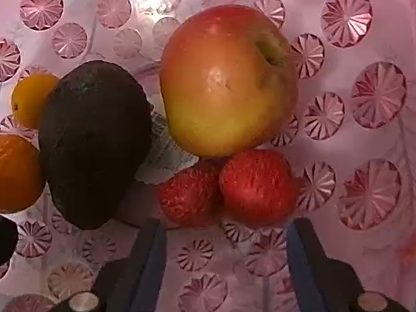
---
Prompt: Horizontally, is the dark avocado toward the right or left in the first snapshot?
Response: Left.

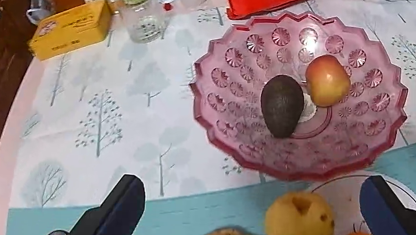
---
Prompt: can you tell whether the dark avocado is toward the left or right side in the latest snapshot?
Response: Right.

